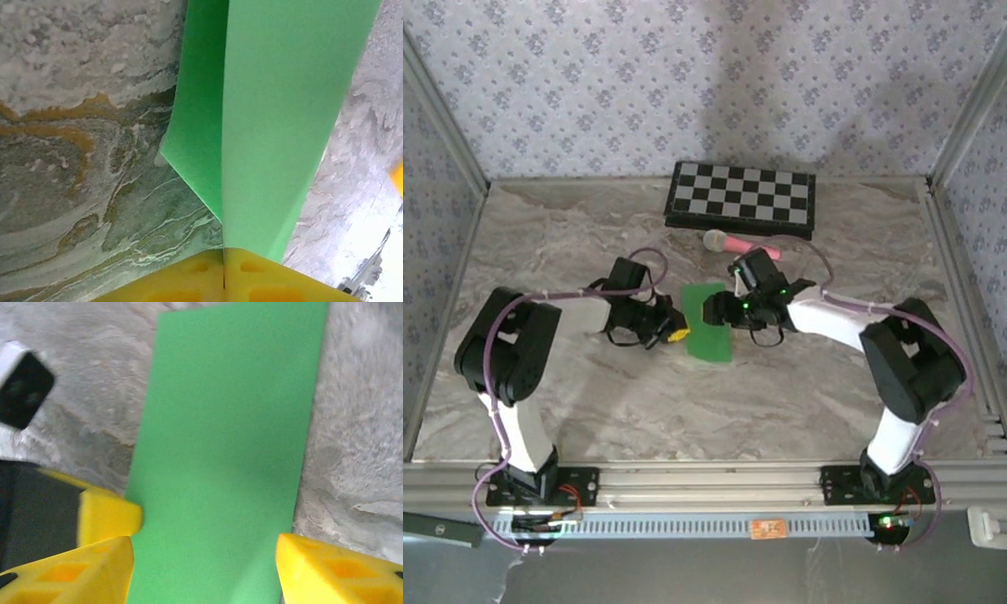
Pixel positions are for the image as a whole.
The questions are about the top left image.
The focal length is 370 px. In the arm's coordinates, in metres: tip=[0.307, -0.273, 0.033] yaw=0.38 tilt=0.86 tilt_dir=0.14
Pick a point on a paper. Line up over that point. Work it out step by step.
Paper: at (305, 77)
Spot straight below the gripper: (171, 230)
Gap right in the picture ≈ 0.057 m
Gap up in the picture ≈ 0.028 m
Picture right, in the arm's axes = (cos(yaw), sin(yaw)) = (cos(0.38), sin(0.38)) = (0.929, 0.371)
Picture up, in the arm's axes = (-sin(yaw), cos(yaw)) = (-0.371, 0.929)
Move = gap right × picture right + gap up × picture up = 0.057 × (0.929, 0.371) + 0.028 × (-0.371, 0.929) = (0.043, 0.047) m
Target = tip + move = (0.307, -0.273) + (0.043, 0.047) = (0.350, -0.226) m
Distance to move = √(0.043² + 0.047²) = 0.064 m
Lined up before moving (within 0.02 m)? 0.064 ≥ 0.02, so no
